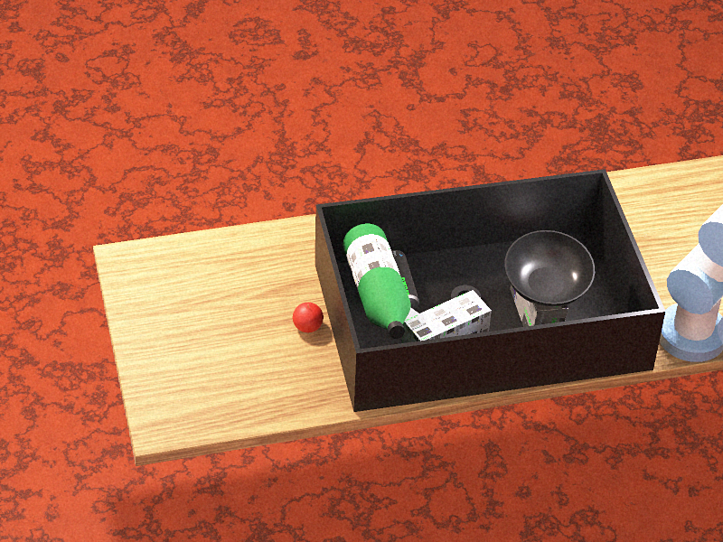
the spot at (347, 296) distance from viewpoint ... 3.96 m.
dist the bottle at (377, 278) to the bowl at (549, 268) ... 0.36 m.
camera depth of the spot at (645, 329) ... 3.75 m.
